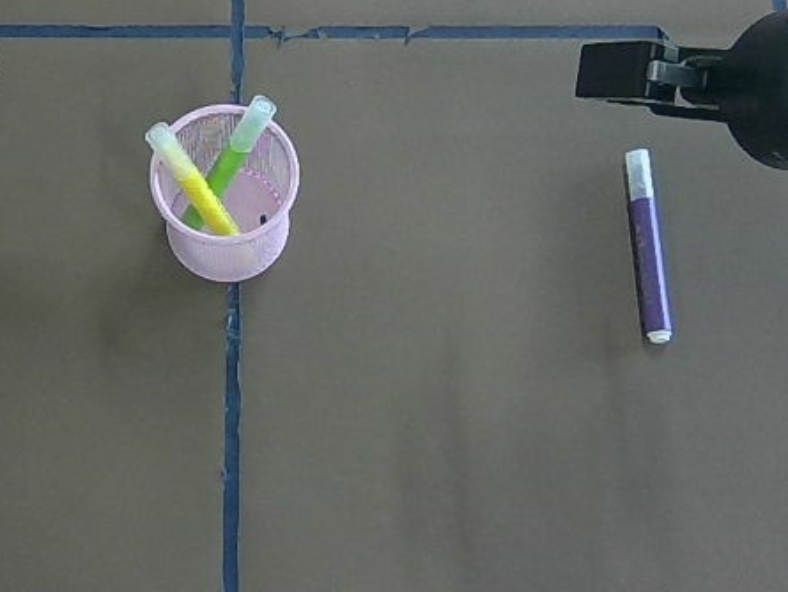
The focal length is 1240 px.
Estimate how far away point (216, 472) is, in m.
0.787
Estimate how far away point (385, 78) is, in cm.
88.6
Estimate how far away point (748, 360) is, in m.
0.818
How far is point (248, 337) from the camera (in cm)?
81.9
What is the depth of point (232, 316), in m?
0.823
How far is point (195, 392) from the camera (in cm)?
80.1
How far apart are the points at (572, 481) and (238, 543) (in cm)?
21.6
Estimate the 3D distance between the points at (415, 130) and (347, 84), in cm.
6.0
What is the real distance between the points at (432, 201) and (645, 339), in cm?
16.7
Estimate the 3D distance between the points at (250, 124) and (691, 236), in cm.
32.0
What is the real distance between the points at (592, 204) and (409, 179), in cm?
12.7
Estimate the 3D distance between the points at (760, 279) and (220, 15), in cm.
41.6
